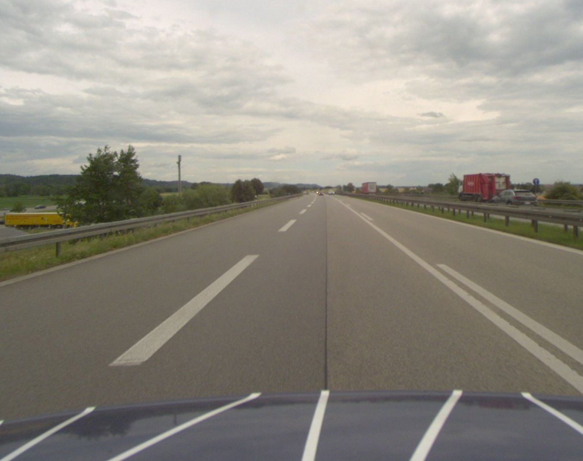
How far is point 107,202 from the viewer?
25.5 meters

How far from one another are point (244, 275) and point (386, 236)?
22.8 ft

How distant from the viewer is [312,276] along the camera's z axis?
766 cm

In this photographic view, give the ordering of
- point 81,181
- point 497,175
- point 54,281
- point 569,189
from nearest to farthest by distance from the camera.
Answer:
point 54,281, point 81,181, point 497,175, point 569,189

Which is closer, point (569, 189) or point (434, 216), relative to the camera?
point (434, 216)

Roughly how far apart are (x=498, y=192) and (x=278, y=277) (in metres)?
38.4

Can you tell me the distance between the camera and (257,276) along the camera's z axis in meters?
7.96

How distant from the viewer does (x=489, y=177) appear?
4009 cm

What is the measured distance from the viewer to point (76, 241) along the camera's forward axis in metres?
11.1

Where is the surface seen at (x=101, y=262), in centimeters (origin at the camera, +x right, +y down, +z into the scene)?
(-484, 77, 1071)

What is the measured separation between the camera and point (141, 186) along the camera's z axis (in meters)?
26.9

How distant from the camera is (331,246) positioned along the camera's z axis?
11613 millimetres

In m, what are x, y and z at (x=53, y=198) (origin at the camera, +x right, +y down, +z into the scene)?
(-13.76, -1.99, 24.22)

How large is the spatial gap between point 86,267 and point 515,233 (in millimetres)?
12580

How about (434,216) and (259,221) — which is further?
(259,221)

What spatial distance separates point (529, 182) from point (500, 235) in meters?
34.7

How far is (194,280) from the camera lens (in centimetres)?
797

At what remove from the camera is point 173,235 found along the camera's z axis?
1630cm

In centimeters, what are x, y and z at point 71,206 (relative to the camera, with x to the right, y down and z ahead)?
(-1293, -153, 2451)

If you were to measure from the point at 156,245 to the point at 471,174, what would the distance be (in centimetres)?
4145

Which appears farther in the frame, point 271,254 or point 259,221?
point 259,221

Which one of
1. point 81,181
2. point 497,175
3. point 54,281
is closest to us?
point 54,281

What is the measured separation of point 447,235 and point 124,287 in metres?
9.81
